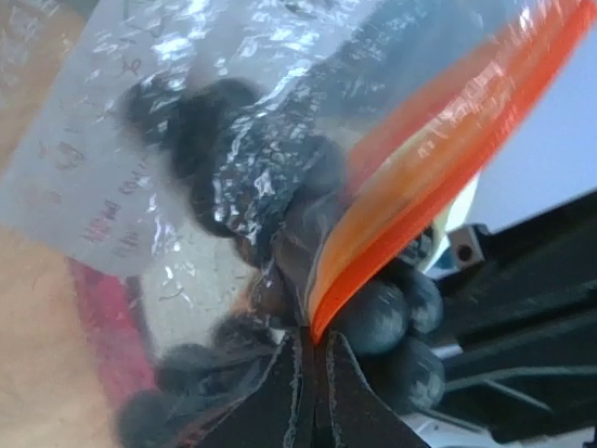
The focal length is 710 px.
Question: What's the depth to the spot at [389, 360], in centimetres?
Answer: 16 centimetres

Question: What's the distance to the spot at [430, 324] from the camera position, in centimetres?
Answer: 18 centimetres

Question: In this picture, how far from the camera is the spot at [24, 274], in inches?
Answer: 16 inches

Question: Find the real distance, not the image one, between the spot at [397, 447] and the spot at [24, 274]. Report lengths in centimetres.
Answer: 37 centimetres

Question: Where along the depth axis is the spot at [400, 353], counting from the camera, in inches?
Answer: 7 inches

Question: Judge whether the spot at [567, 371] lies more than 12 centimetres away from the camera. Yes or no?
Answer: yes

